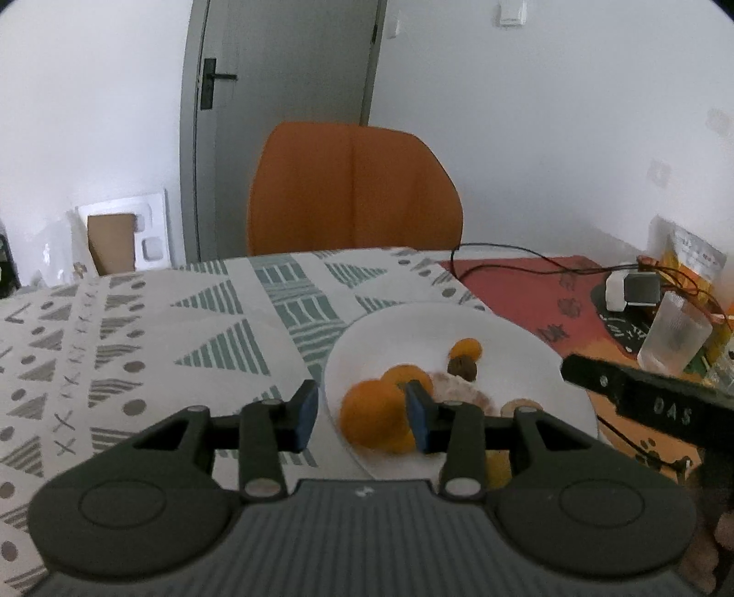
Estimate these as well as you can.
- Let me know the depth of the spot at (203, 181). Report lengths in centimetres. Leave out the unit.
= 134.1
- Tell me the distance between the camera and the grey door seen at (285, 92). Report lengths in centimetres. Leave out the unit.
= 127.8
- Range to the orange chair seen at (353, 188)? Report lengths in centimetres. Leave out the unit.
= 70.1
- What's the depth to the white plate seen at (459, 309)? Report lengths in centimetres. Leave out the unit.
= 30.5
